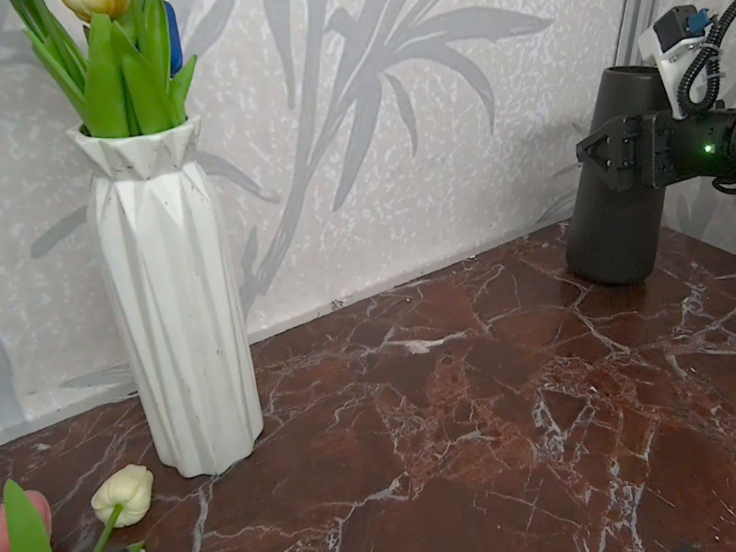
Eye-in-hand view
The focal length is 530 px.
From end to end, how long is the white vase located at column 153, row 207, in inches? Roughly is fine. ~9 inches
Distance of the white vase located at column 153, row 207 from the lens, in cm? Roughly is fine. ~31 centimeters
